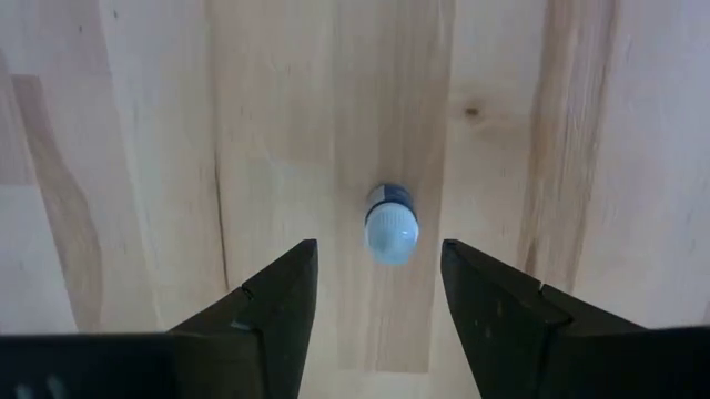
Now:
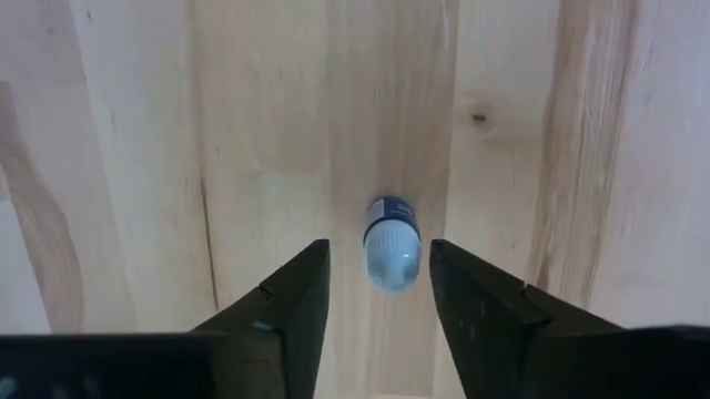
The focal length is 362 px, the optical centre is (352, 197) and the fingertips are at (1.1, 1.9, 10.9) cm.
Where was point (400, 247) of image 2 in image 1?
[399, 226]
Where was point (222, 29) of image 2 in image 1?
[237, 28]
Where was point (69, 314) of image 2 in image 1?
[89, 292]
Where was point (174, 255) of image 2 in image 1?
[188, 238]
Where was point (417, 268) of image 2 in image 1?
[415, 243]
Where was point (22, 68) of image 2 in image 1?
[53, 62]
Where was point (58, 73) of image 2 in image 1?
[85, 67]
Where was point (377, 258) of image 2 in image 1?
[378, 235]
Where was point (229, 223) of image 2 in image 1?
[240, 208]
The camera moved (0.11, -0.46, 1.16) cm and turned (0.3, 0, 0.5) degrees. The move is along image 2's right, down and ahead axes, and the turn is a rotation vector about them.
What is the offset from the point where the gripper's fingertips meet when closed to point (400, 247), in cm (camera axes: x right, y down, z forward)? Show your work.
Match in image 1: (399, 226)
Lens distortion: small
Without the rotation = (399, 226) rotated by (-0.3, 0, -0.5) degrees = (399, 227)
Disparity in y = 227 − 247 = -20 px
Pixels from centre = 227 − 197 = 30 px
Depth = (focal length × move down − pixels from centre × move ahead) ÷ disparity = (362 × (-0.46) − 30 × 1.16) ÷ (-20) = (-166.52 − 34.8) ÷ (-20) = -201.32 ÷ (-20) = 10.1 cm
Right of the camera = (x − centre x) × depth ÷ focal length = (400 − 352) × 10.1 ÷ 362 = 1.3 cm
Down from the camera = (y − centre y) × depth ÷ focal length = (247 − 197) × 10.1 ÷ 362 = 1.4 cm
From the fingertips = (right, down, depth) − fingertips = (1.3, 1.4, 10.1) − (1.1, 1.9, 10.9) = (0.2, -0.5, -0.8) cm
If I closed now, would that point be between the fingertips? yes
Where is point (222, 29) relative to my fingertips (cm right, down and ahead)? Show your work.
Match in image 1: (237, 28)
Lens distortion: small
Without the rotation = (237, 28) rotated by (-0.3, 0, -0.5) degrees = (236, 31)
Disparity in x = 236 − 222 = 14 px
Pixels from centre = 236 − 352 = -116 px
Depth = (focal length × move right − pixels from centre × move ahead) ÷ disparity = (362 × 0.11 − (-116) × 1.16) ÷ 14 = (39.82 − (-134.56)) ÷ 14 = 174.38 ÷ 14 = 12.5 cm
Right of the camera = (x − centre x) × depth ÷ focal length = (222 − 352) × 12.5 ÷ 362 = -4.5 cm
Down from the camera = (y − centre y) × depth ÷ focal length = (29 − 197) × 12.5 ÷ 362 = -5.8 cm
From the fingertips = (right, down, depth) − fingertips = (-4.5, -5.8, 12.5) − (1.1, 1.9, 10.9) = (-5.6, -7.7, 1.6) cm
If I closed now, would that point be between the fingertips? no
